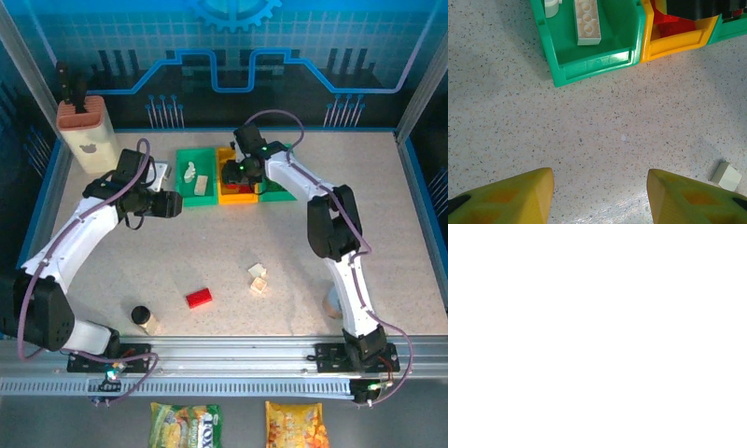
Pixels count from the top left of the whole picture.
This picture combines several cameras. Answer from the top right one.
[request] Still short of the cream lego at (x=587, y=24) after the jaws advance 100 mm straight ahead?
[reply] Yes.
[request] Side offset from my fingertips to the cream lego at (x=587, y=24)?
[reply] 1.9 cm to the left.
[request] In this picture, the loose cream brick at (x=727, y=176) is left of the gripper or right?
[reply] Right.
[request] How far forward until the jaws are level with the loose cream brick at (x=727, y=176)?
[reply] About 14.4 cm.
